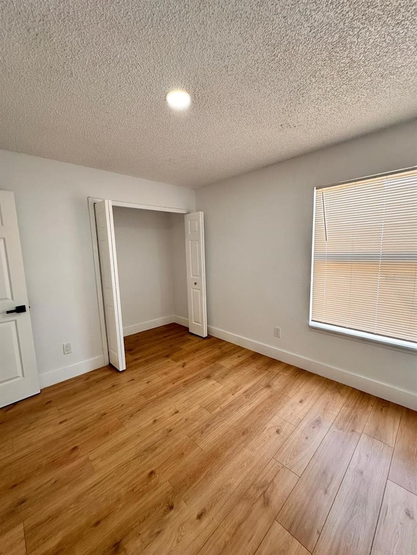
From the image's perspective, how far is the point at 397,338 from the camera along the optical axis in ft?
6.61

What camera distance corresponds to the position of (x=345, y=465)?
58.2 inches

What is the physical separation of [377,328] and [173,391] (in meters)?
2.18

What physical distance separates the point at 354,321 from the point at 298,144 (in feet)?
6.32

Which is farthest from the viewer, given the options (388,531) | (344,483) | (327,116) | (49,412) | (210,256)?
(210,256)

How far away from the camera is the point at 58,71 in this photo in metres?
1.21

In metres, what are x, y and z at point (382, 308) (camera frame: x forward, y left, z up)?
(2.08, -1.69, -0.30)

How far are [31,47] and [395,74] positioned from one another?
2019 mm

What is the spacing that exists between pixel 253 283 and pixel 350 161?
1733 millimetres

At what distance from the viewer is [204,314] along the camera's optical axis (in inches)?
143

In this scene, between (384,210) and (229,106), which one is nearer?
(229,106)

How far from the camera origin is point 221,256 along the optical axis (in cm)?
343

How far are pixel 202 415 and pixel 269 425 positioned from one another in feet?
1.93

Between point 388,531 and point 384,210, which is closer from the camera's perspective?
point 388,531

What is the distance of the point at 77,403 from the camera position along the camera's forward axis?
2.16 meters

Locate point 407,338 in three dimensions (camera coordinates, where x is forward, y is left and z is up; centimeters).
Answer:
(197, -183, -56)

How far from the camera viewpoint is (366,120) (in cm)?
177

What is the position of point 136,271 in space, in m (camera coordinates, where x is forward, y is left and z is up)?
(4.04, 1.36, 0.11)

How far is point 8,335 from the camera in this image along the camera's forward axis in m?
2.12

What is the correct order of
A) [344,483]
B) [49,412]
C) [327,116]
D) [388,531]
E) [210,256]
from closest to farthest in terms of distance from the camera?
[388,531] → [344,483] → [327,116] → [49,412] → [210,256]

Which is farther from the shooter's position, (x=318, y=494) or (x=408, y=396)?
(x=408, y=396)

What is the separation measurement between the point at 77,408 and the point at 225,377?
1556 mm

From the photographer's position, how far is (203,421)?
188 centimetres
